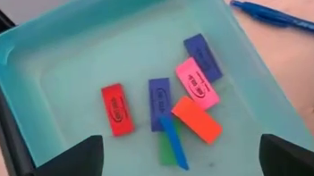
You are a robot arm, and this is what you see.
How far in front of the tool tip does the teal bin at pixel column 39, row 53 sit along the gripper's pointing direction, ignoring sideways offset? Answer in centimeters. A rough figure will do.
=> 19 centimeters
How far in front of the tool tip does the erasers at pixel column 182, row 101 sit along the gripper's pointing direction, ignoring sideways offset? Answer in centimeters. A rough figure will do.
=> 15 centimeters
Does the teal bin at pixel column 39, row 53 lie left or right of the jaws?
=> Left
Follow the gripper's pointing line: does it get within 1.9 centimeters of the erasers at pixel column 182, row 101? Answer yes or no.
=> No
